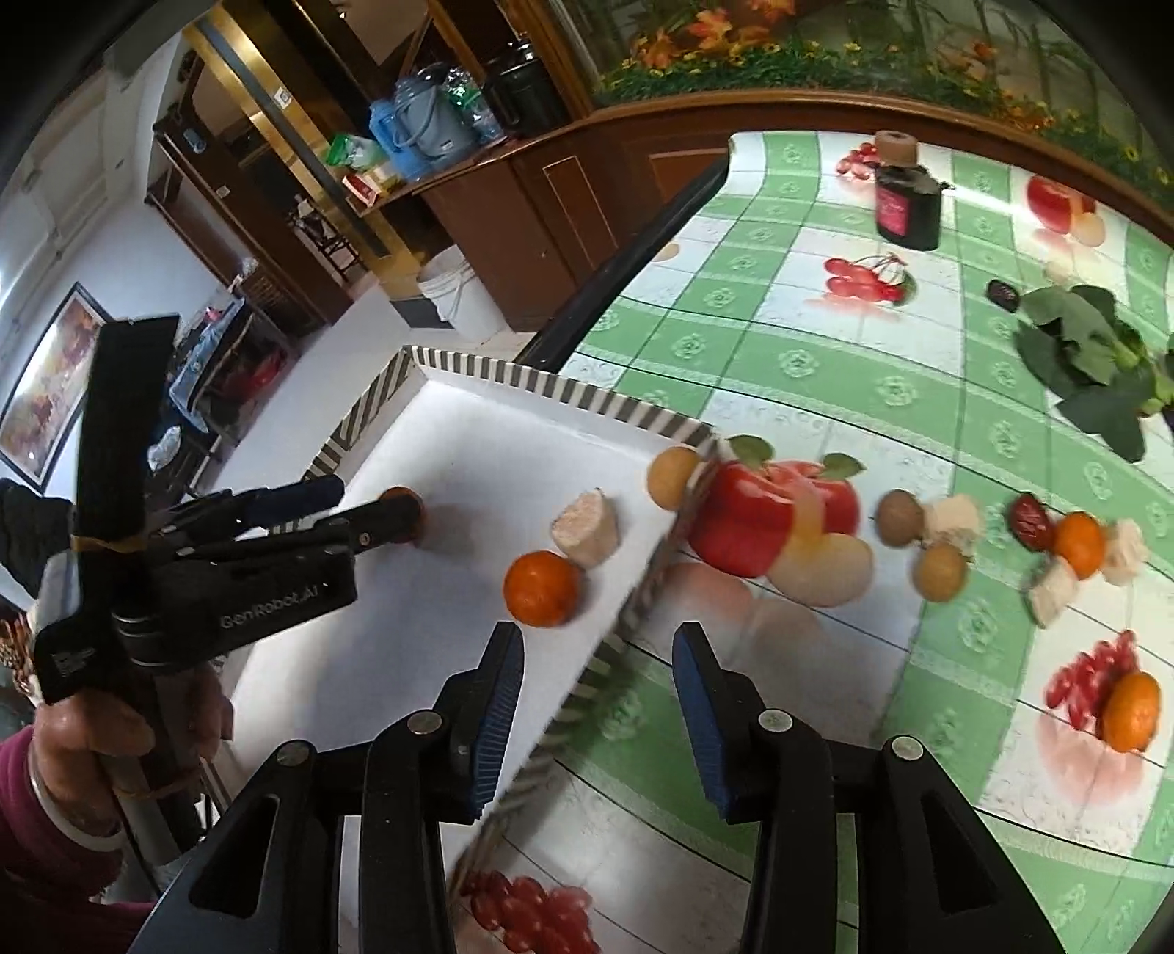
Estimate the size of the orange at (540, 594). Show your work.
Physical size ≈ 3.2 cm
Edge pixels: (536, 626), (546, 551)
Apparent size = √((546 − 536)² + (626 − 551)²) = 76 px
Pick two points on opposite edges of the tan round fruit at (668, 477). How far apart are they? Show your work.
Physical size ≈ 2.8 cm
Edge pixels: (657, 504), (682, 445)
Apparent size = √((682 − 657)² + (504 − 445)²) = 64 px
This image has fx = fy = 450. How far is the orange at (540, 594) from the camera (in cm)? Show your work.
Distance = focal length × physical size ÷ apparent size = 450 × 3.2 ÷ 76 = 18.9 cm
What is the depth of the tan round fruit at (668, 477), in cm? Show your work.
Distance = focal length × physical size ÷ apparent size = 450 × 2.8 ÷ 64 = 19.7 cm
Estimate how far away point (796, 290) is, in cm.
25.1
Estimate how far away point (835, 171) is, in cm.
28.7
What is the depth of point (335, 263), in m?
3.238
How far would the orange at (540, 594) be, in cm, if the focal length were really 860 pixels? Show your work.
Distance = focal length × physical size ÷ apparent size = 860 × 3.2 ÷ 76 = 36.2 cm
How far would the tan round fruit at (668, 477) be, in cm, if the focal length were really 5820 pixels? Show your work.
Distance = focal length × physical size ÷ apparent size = 5820 × 2.8 ÷ 64 = 254.6 cm
